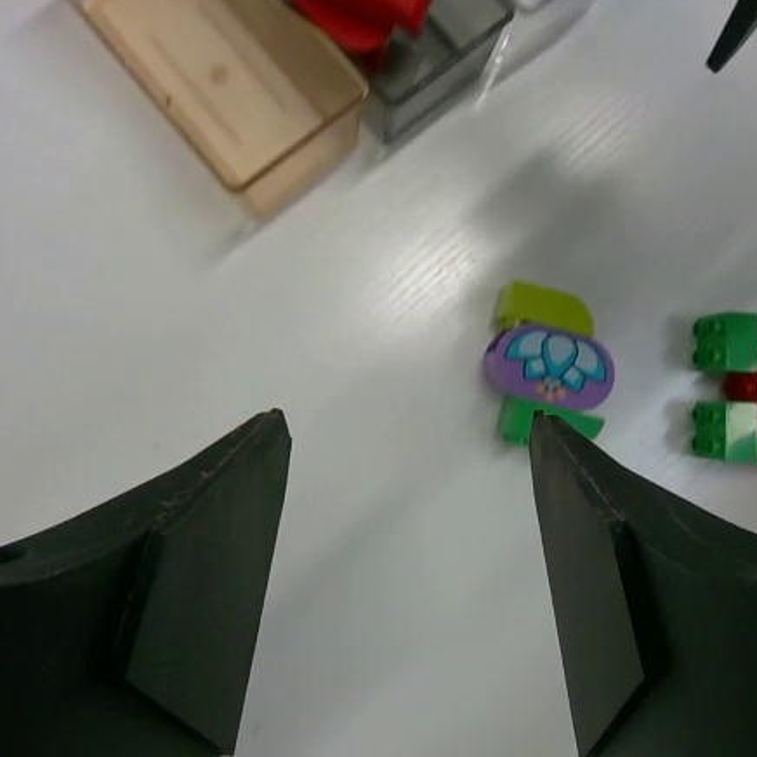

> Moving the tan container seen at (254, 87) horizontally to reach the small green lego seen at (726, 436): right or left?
right
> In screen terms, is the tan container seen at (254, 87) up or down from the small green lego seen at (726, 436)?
up
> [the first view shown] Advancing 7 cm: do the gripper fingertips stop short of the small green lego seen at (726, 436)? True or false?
true
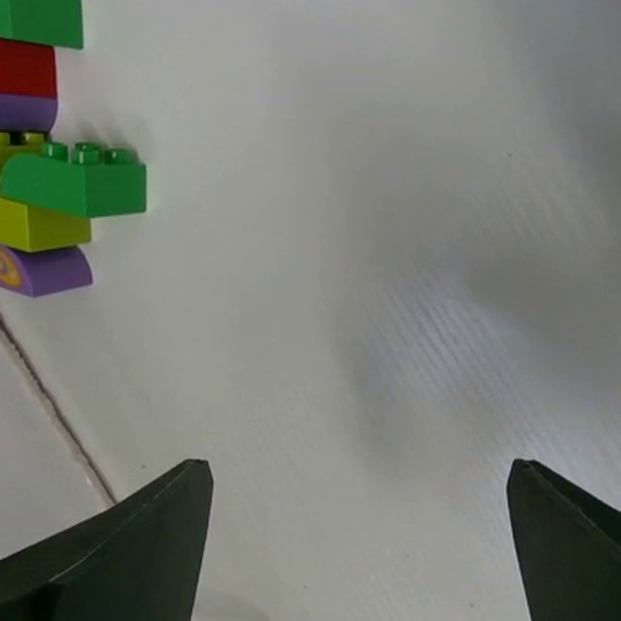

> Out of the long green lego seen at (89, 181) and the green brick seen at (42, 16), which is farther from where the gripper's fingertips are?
the green brick
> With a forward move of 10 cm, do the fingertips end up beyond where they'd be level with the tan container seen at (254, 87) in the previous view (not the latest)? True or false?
false
